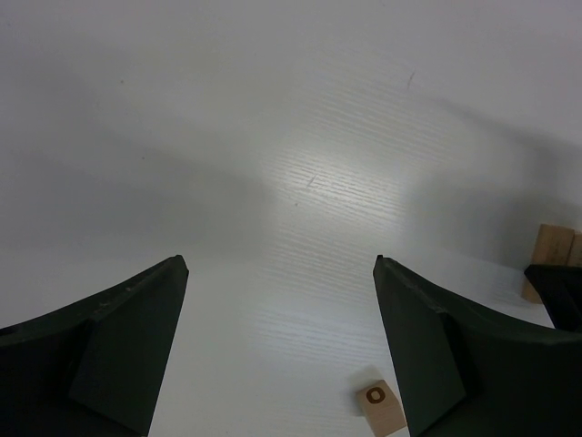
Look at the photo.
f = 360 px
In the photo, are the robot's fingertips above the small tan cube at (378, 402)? yes
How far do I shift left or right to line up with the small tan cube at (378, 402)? right by 8.1 cm
